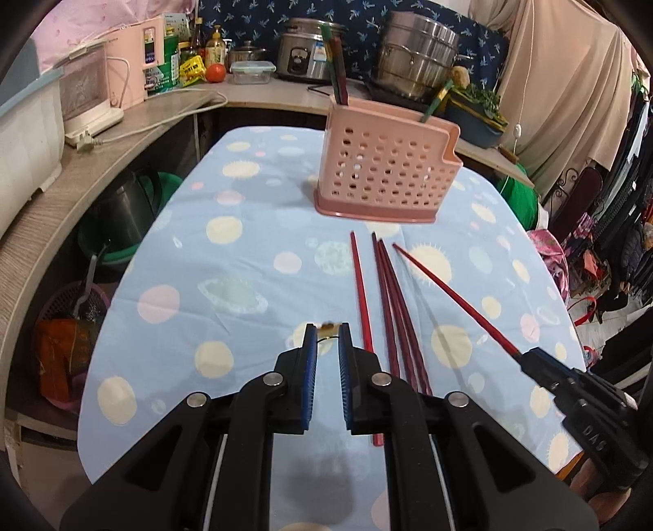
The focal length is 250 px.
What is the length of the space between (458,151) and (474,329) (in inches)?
22.62

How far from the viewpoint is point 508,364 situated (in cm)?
22.3

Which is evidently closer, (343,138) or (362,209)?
(343,138)

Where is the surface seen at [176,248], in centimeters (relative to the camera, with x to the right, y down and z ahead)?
(-17.2, -1.8, 25.1)

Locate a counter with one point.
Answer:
(123,138)

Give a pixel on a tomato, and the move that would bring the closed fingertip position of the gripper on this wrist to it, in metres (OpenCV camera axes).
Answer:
[215,72], offset (-0.380, -0.690, 0.473)

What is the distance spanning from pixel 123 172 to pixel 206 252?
399 millimetres

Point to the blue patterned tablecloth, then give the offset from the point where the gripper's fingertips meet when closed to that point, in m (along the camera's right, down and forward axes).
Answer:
(229,261), offset (-0.104, -0.039, 0.123)

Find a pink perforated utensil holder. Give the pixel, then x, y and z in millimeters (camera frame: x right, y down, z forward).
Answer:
[385, 167], at (69, -115, 275)

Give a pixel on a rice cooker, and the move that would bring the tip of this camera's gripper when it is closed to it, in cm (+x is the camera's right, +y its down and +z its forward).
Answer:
(305, 49), offset (-7.1, -75.3, 47.5)

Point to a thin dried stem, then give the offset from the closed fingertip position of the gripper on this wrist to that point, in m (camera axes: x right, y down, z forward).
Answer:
[326,326], offset (0.000, 0.022, 0.098)

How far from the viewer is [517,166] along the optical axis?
0.724 m

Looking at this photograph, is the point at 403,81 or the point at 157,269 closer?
the point at 157,269

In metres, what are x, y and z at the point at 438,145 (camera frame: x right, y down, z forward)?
(0.131, -0.142, 0.252)

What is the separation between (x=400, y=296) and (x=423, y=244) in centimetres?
10.0

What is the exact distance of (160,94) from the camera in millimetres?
437

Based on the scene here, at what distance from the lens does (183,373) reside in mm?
173

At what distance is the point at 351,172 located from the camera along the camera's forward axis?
28.2cm

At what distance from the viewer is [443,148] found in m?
0.256

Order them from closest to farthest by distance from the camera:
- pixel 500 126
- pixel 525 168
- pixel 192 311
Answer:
pixel 192 311
pixel 500 126
pixel 525 168

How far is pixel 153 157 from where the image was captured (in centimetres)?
54.2

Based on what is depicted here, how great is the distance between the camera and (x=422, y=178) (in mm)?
291

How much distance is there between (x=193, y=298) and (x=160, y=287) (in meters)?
0.043
